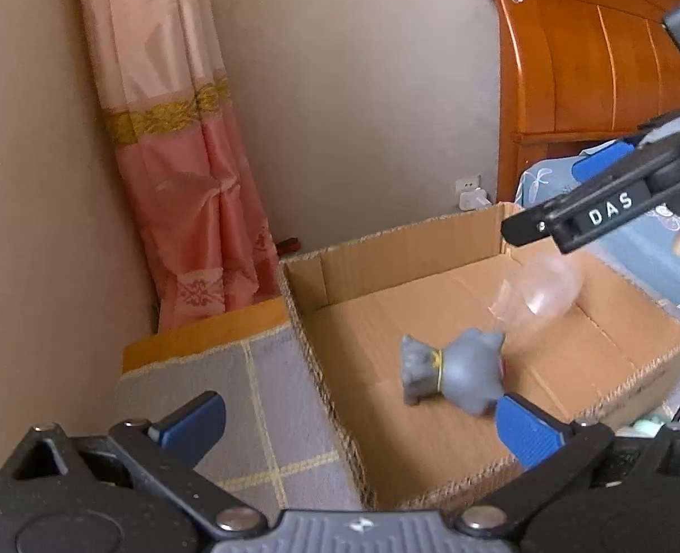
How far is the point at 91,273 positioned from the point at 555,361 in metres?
0.54

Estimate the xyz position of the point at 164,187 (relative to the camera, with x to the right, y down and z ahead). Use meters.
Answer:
(-0.294, -0.151, 0.650)

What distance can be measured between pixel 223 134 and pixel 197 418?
0.62 meters

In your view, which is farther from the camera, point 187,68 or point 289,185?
point 289,185

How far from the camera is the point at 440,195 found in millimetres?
1188

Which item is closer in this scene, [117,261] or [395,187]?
[117,261]

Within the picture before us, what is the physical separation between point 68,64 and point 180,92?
7.45 inches

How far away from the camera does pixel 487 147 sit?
44.86 inches

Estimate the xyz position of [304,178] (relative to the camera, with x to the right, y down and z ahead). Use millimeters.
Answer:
(-92, -250, 1052)

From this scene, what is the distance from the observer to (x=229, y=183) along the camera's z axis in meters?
0.70

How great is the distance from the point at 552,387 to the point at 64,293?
19.15 inches

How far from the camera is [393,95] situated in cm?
99.9

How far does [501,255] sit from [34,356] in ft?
1.59

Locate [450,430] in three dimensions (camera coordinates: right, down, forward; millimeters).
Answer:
(74, 103, 263)

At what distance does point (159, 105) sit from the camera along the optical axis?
56.1cm

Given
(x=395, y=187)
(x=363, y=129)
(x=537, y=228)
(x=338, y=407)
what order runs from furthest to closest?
(x=395, y=187) > (x=363, y=129) > (x=338, y=407) > (x=537, y=228)

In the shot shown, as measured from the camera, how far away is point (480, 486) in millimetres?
175

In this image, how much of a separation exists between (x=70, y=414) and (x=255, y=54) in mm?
836

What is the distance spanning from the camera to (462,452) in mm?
248

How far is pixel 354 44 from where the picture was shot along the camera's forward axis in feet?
2.99

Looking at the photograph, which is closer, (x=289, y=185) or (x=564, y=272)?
(x=564, y=272)

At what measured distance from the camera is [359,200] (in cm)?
112.5

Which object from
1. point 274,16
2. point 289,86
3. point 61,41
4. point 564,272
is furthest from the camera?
point 289,86
